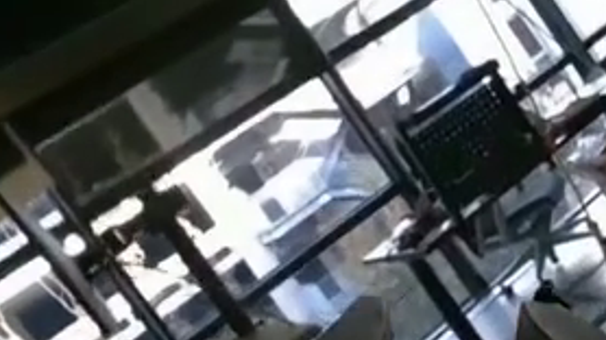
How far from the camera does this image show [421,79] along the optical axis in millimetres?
4321

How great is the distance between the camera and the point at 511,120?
268.4 cm

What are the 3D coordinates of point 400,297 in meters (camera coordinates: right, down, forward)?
(0.611, 0.791, 4.320)

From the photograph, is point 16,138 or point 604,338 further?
point 16,138

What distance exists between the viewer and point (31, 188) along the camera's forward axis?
3.815 metres

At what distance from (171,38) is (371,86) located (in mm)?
1173

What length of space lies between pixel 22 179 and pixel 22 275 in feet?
1.616

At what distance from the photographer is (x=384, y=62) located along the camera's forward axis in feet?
14.026

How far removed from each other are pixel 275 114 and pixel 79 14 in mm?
1165

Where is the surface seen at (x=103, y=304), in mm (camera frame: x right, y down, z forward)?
(-1043, 717, 3887)

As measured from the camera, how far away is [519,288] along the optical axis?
12.660 feet

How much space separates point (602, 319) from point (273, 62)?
2.276 m

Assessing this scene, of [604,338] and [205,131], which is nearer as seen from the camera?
[604,338]

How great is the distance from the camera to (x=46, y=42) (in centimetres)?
377.6

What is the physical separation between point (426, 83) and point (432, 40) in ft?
0.897

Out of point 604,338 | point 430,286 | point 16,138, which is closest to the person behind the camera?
point 604,338

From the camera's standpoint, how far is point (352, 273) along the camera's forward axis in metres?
4.343

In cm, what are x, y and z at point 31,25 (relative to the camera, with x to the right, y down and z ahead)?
(-134.1, -72.2, 376.9)

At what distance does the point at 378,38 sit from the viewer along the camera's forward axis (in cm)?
427.1

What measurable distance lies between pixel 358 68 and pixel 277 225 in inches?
41.34

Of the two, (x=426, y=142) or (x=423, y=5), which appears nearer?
(x=426, y=142)

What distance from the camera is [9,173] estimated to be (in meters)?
3.789

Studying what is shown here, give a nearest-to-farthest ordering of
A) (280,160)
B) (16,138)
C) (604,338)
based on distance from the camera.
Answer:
(604,338), (16,138), (280,160)
